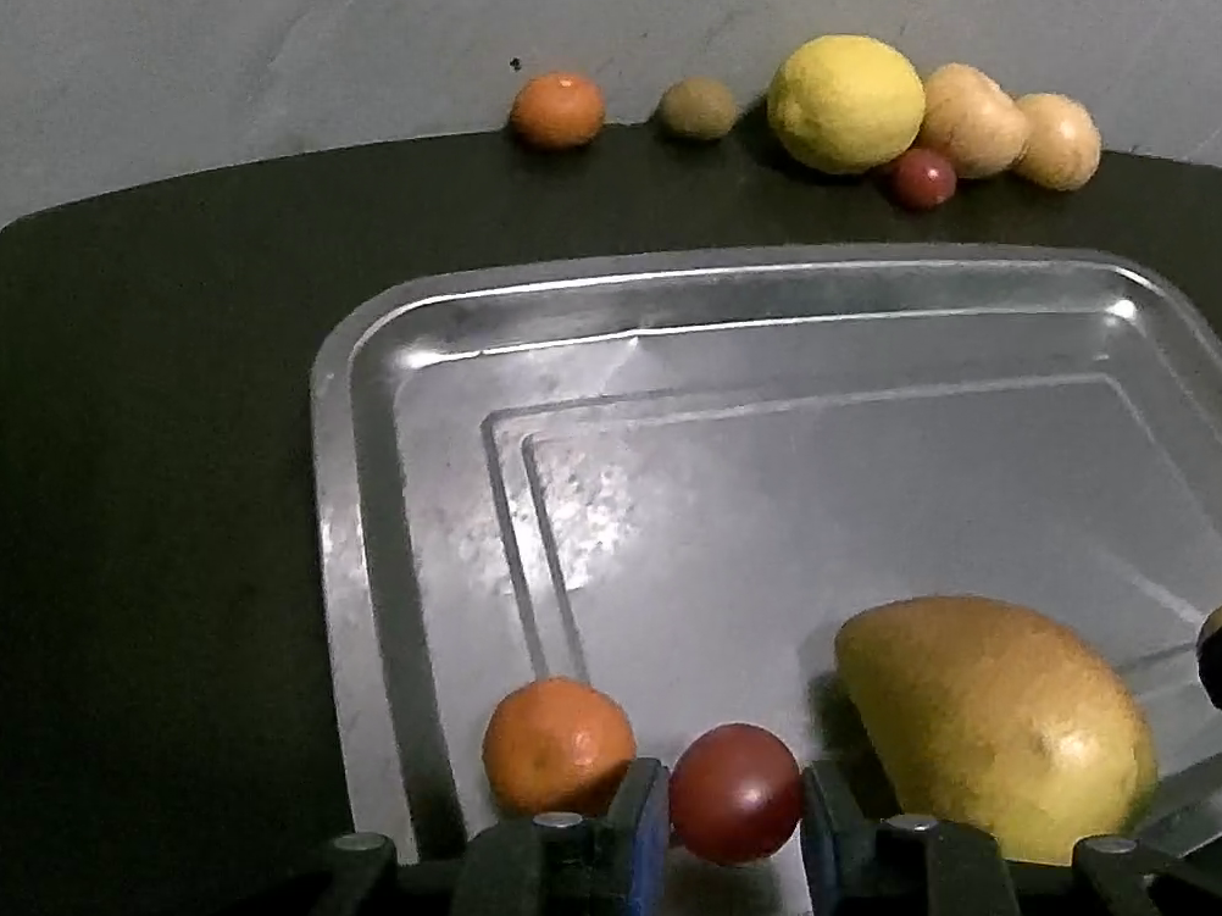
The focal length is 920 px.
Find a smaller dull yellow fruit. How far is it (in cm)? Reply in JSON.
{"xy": [694, 107], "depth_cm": 30.4}
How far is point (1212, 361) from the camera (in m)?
0.297
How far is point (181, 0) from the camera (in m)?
0.215
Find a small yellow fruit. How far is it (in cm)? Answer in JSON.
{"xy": [1060, 157], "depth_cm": 33.5}
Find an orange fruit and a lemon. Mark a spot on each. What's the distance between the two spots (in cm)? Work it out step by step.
Orange fruit: pixel (557, 747), depth ≈ 16.0 cm
Lemon: pixel (843, 103), depth ≈ 28.6 cm
Difference in the image plane ≈ 20.3 cm
Depth difference = 28.6 − 16.0 = 12.6 cm
Straight-line distance = √(difference in the image plane² + depth difference²) = √(20.3² + 12.6²) = 23.9 cm
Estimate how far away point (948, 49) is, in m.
0.333
